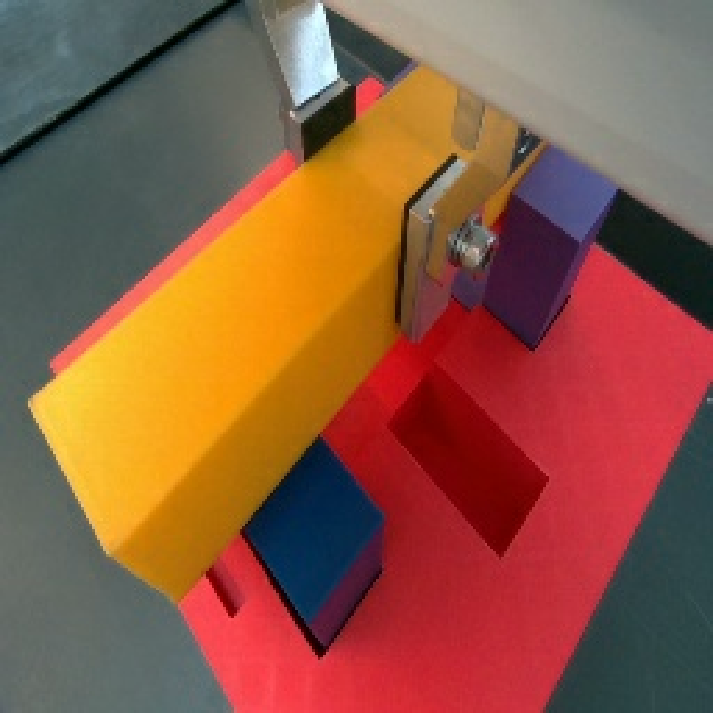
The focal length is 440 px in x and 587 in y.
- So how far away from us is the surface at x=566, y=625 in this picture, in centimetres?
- Roughly 15.7 cm.
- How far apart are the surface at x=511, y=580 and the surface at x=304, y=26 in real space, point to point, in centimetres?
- Roughly 15.8 cm.
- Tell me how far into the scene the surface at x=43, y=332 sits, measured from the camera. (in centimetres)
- Roughly 28.6 cm.
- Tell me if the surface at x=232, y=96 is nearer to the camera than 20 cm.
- No.
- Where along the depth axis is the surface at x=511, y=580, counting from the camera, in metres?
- Roughly 0.164 m.
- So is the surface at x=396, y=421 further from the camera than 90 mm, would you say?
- Yes.
